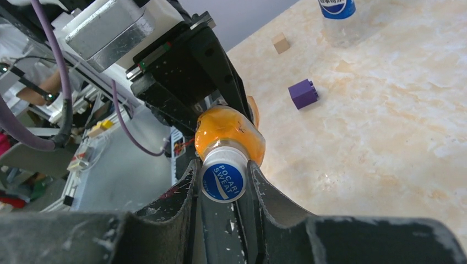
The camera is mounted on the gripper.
If the white-blue cap near (x=222, y=173) were nudged slightly to the right in the image, would the gap between it and the purple cube near (x=304, y=94) in the photo shrink?
yes

Scanning this photo from top to bottom, which do you reach first, the purple cube near (x=304, y=94) or the white-blue cap near (x=222, y=173)?
the purple cube

To swap the purple cube near (x=304, y=94) and the white-blue cap near (x=222, y=173), which way should someone at the camera slide the white-blue cap near (x=222, y=173), left or right?
right

Would the purple cube near (x=304, y=94) need a longer hook than the white-blue cap near (x=222, y=173) to pull it in to the camera?
yes

Suppose the lens is sharp at the distance of the bottle near (x=341, y=21). Is the white-blue cap near (x=222, y=173) blurry from being behind the focus or in front of the focus?
in front of the focus

